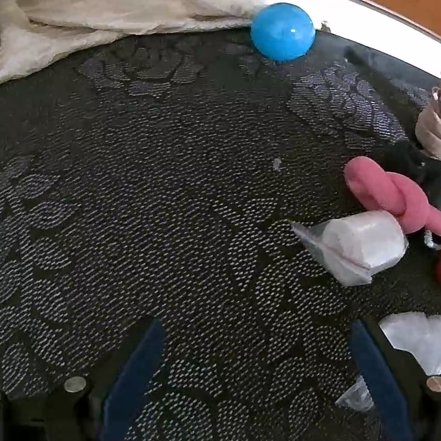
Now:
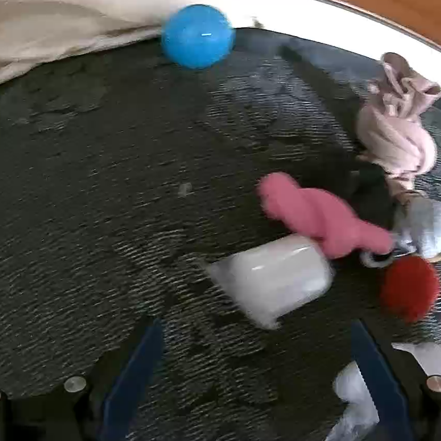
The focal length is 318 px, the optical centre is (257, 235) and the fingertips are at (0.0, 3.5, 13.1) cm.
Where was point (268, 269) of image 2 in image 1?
[363, 234]
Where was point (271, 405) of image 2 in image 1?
[348, 363]
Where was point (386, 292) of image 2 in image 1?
[440, 271]
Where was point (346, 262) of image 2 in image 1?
[413, 240]
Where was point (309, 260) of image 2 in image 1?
[391, 231]
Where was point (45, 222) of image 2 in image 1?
[139, 179]
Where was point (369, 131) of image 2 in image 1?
[428, 132]
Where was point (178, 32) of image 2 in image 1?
[266, 26]
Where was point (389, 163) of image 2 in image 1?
out of view
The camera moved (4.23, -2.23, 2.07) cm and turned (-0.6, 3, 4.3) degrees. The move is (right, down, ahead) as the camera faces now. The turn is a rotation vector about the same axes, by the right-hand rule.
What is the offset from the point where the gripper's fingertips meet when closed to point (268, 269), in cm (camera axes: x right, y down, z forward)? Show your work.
Match in image 1: (363, 234)
Lens distortion: small
Corrected for the turn = (363, 234) rotated by (0.6, -3, -4.3) degrees = (344, 224)
Disparity in x = 344 - 268 = 76 px
Pixels from centre = 344 - 257 = 87 px
Depth = (focal length * move right - pixels from centre * move ahead) / disparity = (318 * 4.23 - 87 * 2.07) / 76 = (1345.14 - 180.09) / 76 = 1165.05 / 76 = 15.3 cm
Right of the camera = (x - centre x) * depth / focal length = (268 - 257) * 15.3 / 318 = 0.5 cm
Down from the camera = (y - centre y) * depth / focal length = (269 - 235) * 15.3 / 318 = 1.6 cm
Offset = (right, down, depth) - fingertips = (0.5, 1.6, 15.3) - (0.0, 3.5, 13.1) = (0.5, -1.9, 2.2) cm
Is that point where the fingertips would close? no
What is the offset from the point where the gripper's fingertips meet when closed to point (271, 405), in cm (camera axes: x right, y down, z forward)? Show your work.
Match in image 1: (348, 363)
Lens distortion: too large to triangulate
Depth by eye ~ 15.9 cm
Right of the camera ~ 0.8 cm
Down from the camera ~ 9.5 cm
Offset = (right, down, depth) - fingertips = (0.8, 9.5, 15.9) - (0.0, 3.5, 13.1) = (0.8, 6.0, 2.8) cm
Is that point where the fingertips would close? no
